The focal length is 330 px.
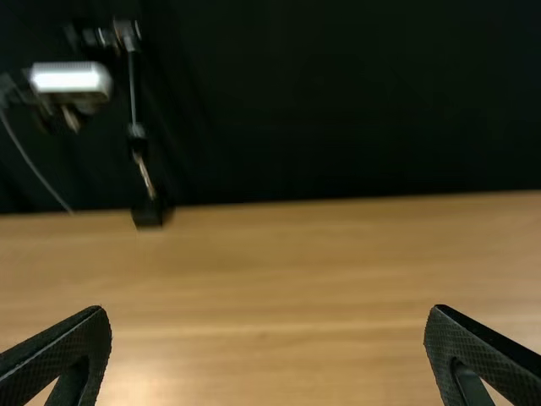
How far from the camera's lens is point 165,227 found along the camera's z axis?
562 millimetres

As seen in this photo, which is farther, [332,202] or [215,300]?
[332,202]

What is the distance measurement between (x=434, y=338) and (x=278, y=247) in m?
0.42

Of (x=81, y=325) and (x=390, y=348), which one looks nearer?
(x=81, y=325)

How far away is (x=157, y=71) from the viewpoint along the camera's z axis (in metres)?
0.57

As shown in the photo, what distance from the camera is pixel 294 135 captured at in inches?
25.08

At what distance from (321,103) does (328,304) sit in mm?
356

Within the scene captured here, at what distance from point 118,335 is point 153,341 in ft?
0.16

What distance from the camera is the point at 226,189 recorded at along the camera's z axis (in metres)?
0.73

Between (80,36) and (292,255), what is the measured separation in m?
0.50

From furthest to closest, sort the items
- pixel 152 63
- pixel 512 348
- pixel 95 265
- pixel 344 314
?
pixel 152 63, pixel 95 265, pixel 344 314, pixel 512 348

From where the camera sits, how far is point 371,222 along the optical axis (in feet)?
1.77

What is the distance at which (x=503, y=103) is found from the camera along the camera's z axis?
1.918 feet

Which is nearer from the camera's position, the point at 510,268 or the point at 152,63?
the point at 510,268

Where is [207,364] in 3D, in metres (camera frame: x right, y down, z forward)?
(-0.067, 0.186, 0.381)

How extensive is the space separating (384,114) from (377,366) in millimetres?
434

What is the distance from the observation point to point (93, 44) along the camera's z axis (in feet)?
1.77

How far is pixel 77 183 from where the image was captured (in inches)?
27.62

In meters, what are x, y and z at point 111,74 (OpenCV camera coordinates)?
(-0.262, -0.221, 0.554)

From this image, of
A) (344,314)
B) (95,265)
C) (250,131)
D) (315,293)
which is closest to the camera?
(344,314)

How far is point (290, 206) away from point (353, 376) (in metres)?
0.29

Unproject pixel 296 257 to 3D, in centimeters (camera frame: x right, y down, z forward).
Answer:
(4.7, 7.9, 49.3)

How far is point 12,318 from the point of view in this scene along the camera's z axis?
44.7 centimetres
